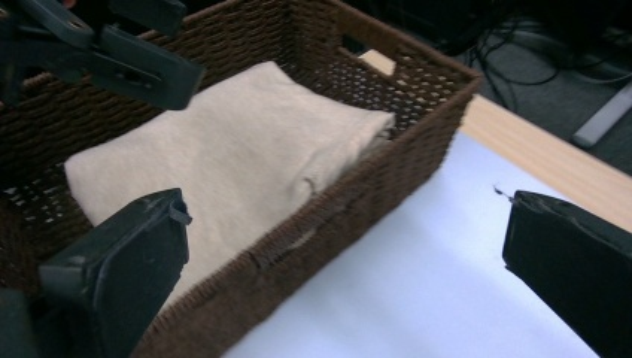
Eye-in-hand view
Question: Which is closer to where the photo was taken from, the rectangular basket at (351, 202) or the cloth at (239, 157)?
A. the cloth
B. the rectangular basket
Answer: B.

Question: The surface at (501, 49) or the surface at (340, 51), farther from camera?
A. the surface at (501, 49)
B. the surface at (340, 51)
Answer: A.

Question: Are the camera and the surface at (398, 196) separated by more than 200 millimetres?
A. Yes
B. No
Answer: A.

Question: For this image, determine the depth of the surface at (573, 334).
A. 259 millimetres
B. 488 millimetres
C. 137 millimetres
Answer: A.

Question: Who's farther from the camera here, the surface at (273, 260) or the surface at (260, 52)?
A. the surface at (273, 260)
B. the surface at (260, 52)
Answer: B.

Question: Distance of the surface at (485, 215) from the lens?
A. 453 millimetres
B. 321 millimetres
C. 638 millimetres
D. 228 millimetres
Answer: B.

